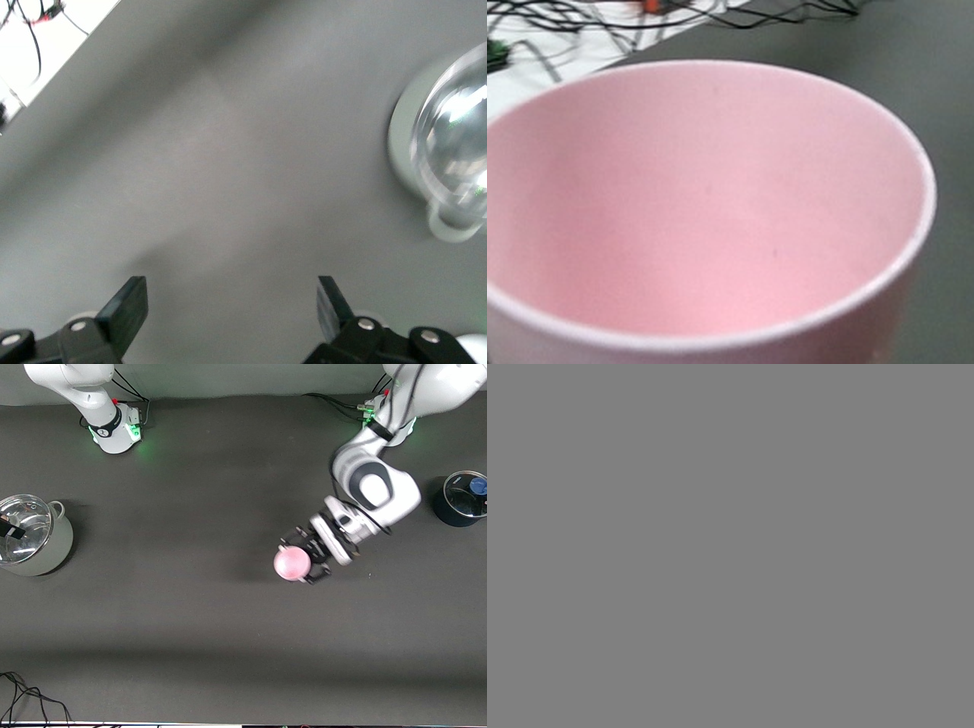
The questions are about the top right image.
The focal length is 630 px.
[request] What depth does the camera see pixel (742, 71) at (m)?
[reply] 0.128 m
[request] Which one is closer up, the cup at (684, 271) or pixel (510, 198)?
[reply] Pixel (510, 198)
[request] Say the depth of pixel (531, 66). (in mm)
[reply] 709 mm
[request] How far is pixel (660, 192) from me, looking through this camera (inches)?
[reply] 5.5 in
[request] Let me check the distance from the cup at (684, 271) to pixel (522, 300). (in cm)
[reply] 4.5 cm
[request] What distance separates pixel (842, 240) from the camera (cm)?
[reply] 12.9 cm
